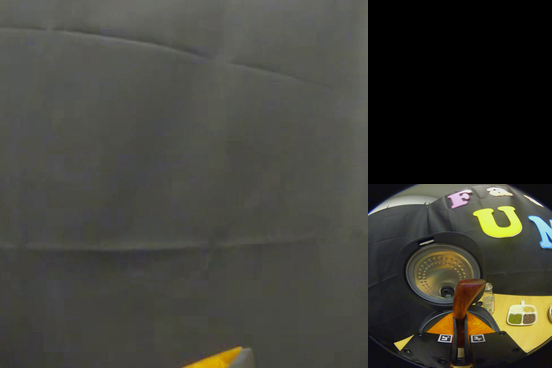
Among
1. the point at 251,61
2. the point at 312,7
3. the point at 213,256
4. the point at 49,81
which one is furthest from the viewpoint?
the point at 312,7

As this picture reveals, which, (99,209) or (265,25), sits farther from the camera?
(265,25)

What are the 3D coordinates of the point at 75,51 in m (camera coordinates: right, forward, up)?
(-0.219, 0.604, 0.257)

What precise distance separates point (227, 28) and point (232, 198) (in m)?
0.418

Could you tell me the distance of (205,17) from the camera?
0.708 m

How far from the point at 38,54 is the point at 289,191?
23.64 inches

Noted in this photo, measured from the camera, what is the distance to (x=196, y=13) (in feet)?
2.296

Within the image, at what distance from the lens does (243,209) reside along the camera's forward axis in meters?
0.708

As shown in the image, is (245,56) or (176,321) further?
(245,56)

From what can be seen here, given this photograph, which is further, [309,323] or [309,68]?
[309,68]

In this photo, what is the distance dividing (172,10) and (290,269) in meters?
0.668

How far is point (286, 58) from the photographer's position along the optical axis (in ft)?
2.562

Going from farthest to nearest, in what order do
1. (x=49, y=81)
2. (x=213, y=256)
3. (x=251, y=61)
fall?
1. (x=251, y=61)
2. (x=213, y=256)
3. (x=49, y=81)

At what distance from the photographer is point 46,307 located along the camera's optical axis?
562mm

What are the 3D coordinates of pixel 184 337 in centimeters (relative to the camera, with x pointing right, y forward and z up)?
(-2.5, 63.5, -32.3)

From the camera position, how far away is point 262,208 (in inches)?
28.42

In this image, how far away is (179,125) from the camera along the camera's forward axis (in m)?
0.674

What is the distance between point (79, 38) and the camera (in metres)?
0.606

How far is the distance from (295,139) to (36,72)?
57.0 cm

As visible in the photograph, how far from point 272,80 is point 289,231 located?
38.3 cm

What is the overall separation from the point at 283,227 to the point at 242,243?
0.104 m

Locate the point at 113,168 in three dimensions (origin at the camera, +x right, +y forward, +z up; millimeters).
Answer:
(-126, 623, 29)

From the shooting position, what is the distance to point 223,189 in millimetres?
697
